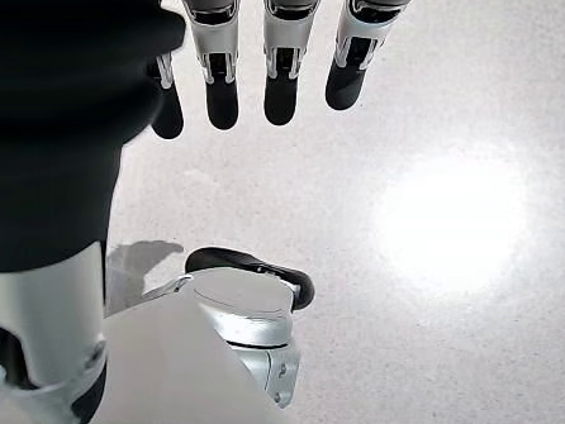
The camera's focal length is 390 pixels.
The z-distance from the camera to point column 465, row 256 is 61.3 cm.
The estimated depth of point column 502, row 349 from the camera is 59.0 cm.
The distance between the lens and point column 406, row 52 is 66.4 cm.
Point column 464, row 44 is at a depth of 65.7 cm.
